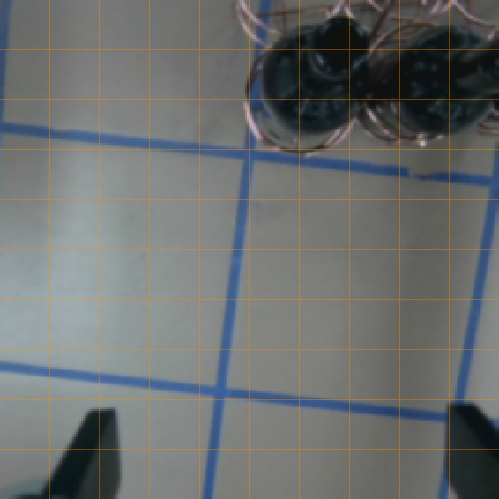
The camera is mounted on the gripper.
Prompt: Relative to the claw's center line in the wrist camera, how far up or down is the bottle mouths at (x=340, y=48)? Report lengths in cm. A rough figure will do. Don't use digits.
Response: thirteen centimetres up

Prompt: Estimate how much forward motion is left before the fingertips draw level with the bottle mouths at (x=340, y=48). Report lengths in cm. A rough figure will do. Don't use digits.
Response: eleven centimetres

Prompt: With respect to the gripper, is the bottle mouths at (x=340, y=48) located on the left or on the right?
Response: right

